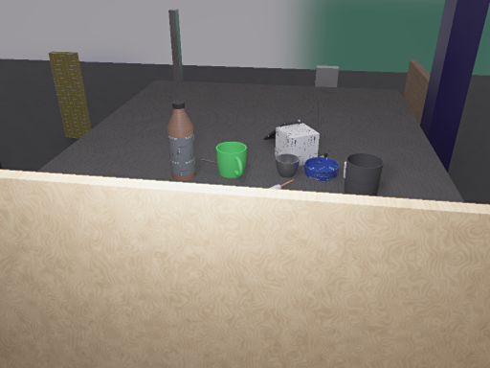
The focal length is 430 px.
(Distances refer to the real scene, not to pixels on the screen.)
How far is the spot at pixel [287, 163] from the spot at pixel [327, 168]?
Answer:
approximately 14.3cm
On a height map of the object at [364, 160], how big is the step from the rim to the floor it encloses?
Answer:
approximately 8.1cm
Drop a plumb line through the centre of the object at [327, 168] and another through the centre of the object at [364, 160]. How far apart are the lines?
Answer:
approximately 13.0cm
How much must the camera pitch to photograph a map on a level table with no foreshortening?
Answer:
approximately 62 degrees
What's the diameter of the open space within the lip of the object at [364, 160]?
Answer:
approximately 8.3cm
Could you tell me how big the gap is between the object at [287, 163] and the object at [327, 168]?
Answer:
approximately 1.7cm
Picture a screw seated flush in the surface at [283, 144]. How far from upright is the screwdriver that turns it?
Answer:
approximately 90 degrees
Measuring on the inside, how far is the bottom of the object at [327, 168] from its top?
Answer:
approximately 2.7cm
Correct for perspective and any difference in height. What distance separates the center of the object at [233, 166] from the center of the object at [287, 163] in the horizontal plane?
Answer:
approximately 15.0cm
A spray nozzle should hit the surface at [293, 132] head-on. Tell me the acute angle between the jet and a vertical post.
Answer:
approximately 1 degree
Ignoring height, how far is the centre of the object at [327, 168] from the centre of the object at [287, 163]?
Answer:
approximately 9.3cm
